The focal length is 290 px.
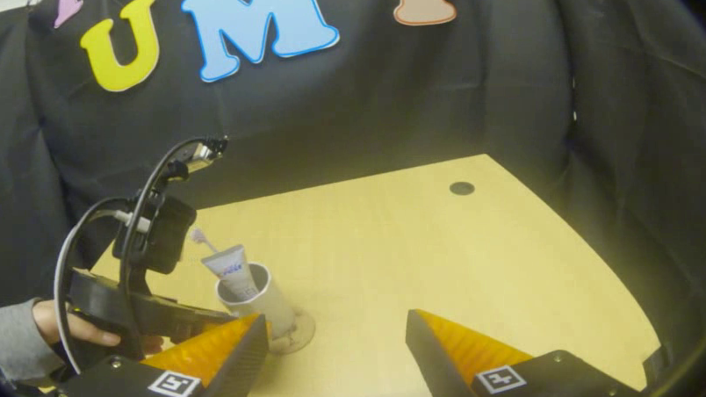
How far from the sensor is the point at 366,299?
373mm

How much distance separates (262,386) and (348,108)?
0.616 meters

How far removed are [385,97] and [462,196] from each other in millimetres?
298

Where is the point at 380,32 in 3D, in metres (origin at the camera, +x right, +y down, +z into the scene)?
(0.066, -0.406, 0.514)

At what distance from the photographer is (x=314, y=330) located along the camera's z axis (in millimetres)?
335

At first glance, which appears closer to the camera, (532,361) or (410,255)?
(532,361)

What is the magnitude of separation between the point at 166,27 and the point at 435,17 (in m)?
0.691

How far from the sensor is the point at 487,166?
2.013 ft

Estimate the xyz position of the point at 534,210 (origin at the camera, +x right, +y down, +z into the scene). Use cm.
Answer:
(33.7, 2.5, 44.6)

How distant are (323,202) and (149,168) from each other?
556 millimetres

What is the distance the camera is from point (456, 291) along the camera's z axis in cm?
35.3

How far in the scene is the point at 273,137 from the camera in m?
0.652

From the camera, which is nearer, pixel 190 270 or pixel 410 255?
pixel 410 255

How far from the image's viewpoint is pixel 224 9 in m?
0.489

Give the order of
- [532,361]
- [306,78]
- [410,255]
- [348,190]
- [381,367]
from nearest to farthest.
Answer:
1. [532,361]
2. [381,367]
3. [410,255]
4. [306,78]
5. [348,190]

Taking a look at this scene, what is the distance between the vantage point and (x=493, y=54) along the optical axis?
0.520 meters

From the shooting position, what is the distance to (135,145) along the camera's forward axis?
652 mm

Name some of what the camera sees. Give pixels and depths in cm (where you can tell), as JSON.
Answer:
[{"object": "cup", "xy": [265, 299]}, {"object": "coaster", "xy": [298, 331], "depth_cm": 33.6}]
